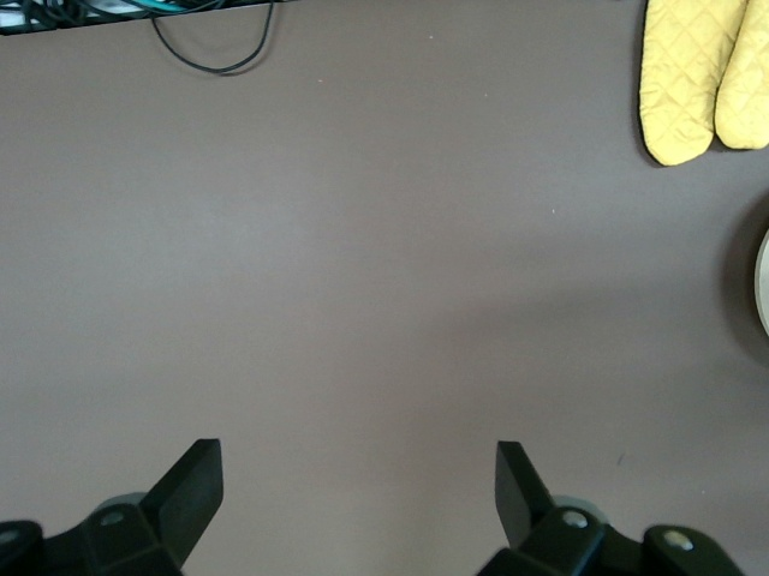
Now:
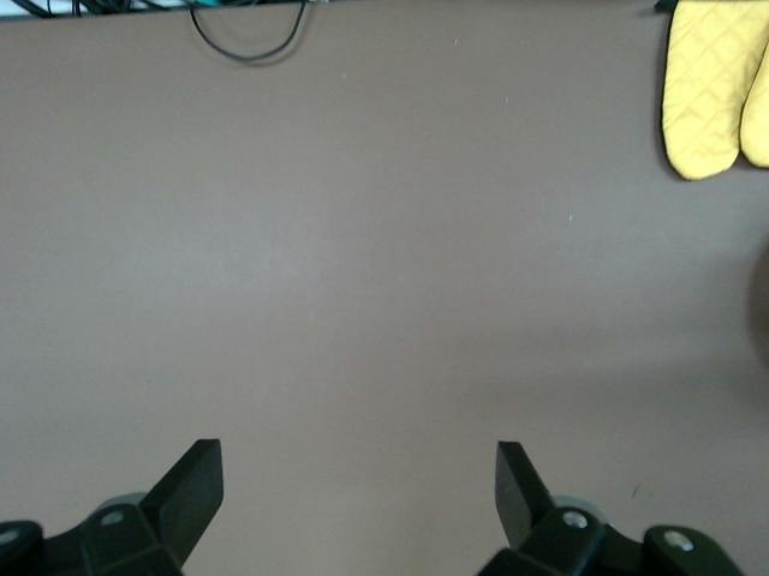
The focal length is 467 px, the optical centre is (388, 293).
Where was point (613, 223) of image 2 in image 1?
[594, 214]
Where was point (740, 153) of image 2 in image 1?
[715, 136]
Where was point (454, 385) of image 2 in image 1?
[450, 379]
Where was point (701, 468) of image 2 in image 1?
[679, 435]
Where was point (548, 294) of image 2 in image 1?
[535, 287]
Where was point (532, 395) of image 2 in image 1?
[524, 382]
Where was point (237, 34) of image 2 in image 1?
[204, 42]
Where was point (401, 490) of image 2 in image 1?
[407, 478]
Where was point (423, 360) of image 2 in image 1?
[419, 358]
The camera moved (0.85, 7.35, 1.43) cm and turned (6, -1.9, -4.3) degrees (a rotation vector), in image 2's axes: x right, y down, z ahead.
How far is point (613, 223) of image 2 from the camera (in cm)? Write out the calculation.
Same point in image 1: (594, 214)
Lens distortion: small
With the camera's turn undone = (594, 214) rotated by (-6, 1.9, 4.3) degrees = (614, 279)
Disparity in y = 279 − 223 = 56 px
Pixels from centre = 279 − 293 = -14 px
Depth = (focal length × move down − pixels from centre × move ahead) ÷ disparity = (467 × 7.35 − (-14) × 1.43) ÷ 56 = (3432.45 − (-20.02)) ÷ 56 = 3452.47 ÷ 56 = 61.7 cm
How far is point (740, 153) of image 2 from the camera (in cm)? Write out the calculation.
Same point in image 1: (715, 136)
Lens distortion: small
With the camera's turn undone = (715, 136) rotated by (-6, 1.9, 4.3) degrees = (739, 211)
Disparity in y = 211 − 153 = 58 px
Pixels from centre = 211 − 293 = -82 px
Depth = (focal length × move down − pixels from centre × move ahead) ÷ disparity = (467 × 7.35 − (-82) × 1.43) ÷ 58 = (3432.45 − (-117.26)) ÷ 58 = 3549.71 ÷ 58 = 61.2 cm
